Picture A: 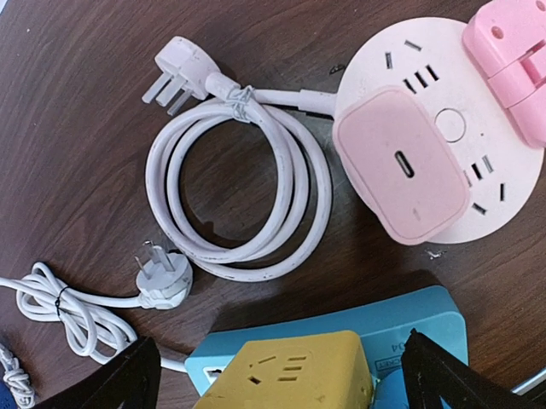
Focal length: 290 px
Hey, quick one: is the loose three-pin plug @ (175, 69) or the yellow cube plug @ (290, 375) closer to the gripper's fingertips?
the yellow cube plug
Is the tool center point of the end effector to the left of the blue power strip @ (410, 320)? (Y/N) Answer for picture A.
Y
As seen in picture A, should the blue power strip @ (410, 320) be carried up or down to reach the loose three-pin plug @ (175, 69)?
up
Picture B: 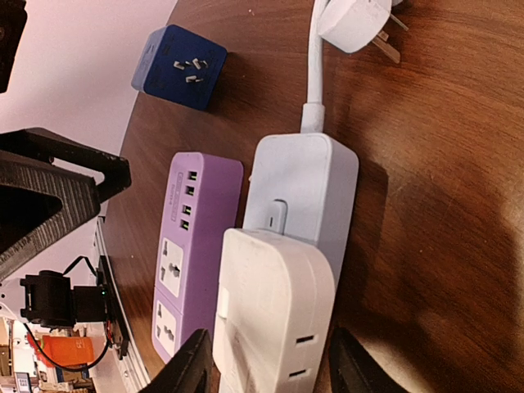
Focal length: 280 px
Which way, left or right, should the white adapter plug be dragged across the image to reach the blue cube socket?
left
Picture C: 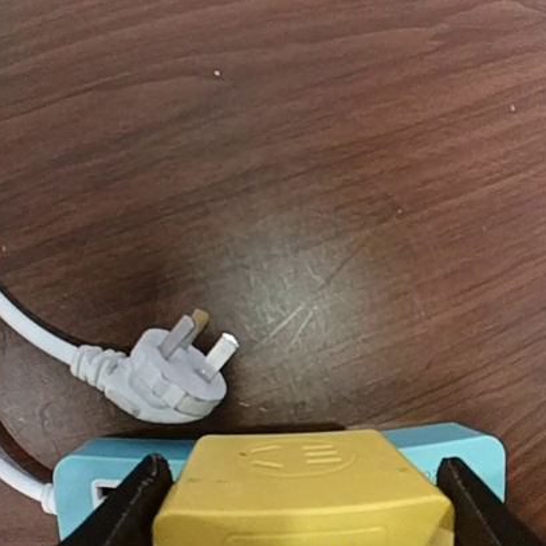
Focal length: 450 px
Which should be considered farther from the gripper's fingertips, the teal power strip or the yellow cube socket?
the teal power strip
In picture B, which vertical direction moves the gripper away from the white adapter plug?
down
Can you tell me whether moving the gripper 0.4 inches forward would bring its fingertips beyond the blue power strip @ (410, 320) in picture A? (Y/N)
N
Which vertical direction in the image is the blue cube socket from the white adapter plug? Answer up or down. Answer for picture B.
up
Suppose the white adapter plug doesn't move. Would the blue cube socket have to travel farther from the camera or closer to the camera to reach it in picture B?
closer
